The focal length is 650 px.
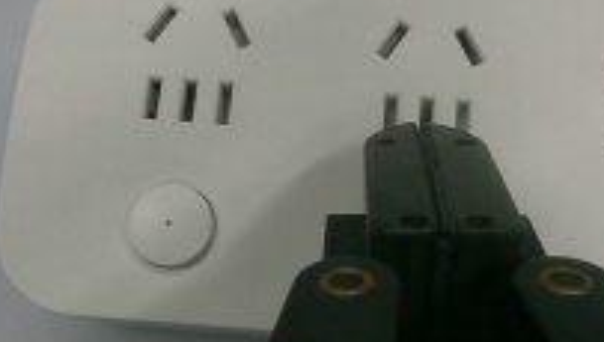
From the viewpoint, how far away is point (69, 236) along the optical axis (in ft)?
0.38

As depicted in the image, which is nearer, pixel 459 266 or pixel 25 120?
pixel 459 266

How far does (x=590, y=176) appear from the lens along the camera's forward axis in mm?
108

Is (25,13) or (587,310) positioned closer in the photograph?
(587,310)

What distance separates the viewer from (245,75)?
0.391 ft

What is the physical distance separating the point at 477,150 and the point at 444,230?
0.072 ft

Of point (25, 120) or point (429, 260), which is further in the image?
point (25, 120)

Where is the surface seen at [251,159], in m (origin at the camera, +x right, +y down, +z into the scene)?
(-0.008, -0.002, 0.115)

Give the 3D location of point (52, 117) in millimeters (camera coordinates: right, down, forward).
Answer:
(-44, -9, 121)

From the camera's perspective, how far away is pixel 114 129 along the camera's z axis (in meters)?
0.12

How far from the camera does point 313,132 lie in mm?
115

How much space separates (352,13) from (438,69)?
0.063 ft

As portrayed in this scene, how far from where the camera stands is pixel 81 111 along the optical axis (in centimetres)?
12.0

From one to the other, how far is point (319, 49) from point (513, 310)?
0.211 feet

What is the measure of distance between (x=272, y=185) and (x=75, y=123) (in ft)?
0.12

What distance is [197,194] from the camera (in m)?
0.11

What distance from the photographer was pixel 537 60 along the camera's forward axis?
0.12 meters
